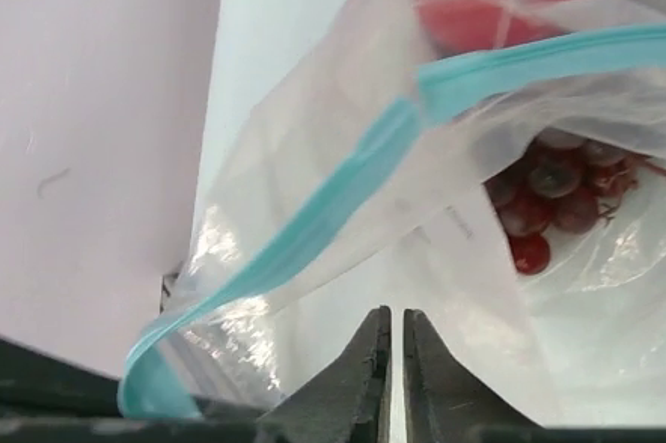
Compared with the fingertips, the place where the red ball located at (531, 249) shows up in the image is higher.
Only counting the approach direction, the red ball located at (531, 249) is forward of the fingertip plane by 3.1 in.
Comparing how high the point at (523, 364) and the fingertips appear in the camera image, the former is lower.
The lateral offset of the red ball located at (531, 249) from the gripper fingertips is 2.2 in right.
